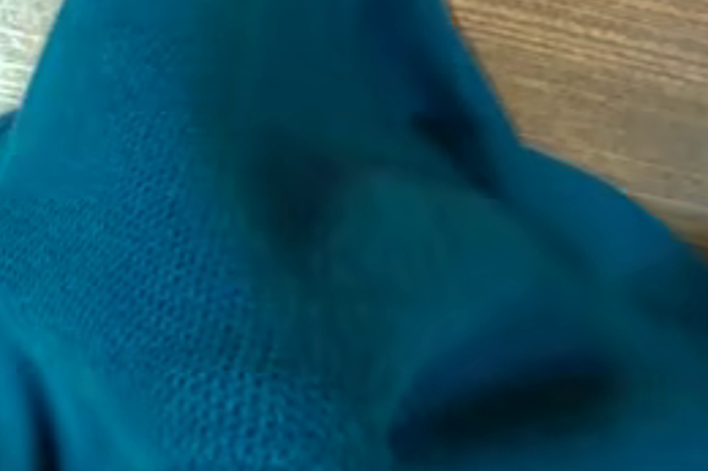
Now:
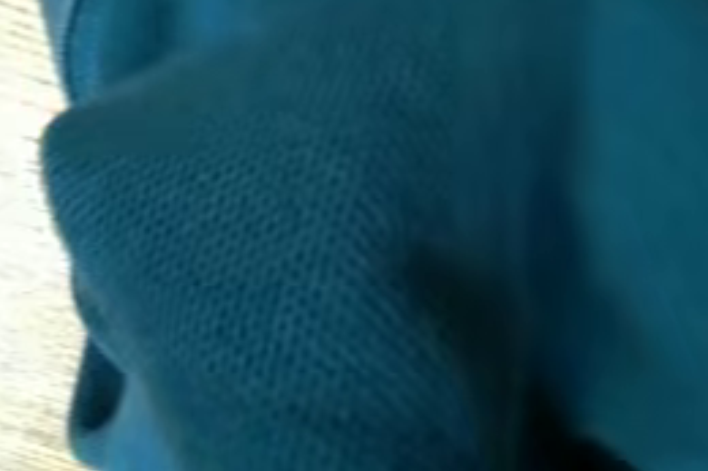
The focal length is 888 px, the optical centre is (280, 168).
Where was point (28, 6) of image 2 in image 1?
out of view
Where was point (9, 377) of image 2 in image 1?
out of view
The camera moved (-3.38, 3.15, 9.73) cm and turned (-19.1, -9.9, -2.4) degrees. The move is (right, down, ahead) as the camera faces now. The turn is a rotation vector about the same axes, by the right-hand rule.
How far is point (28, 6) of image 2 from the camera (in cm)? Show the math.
In image 1: out of view, so can't triangulate
Depth by eye: about 19.2 cm
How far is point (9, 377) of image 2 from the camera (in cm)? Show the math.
In image 1: out of view, so can't triangulate
Depth by eye: about 23.3 cm
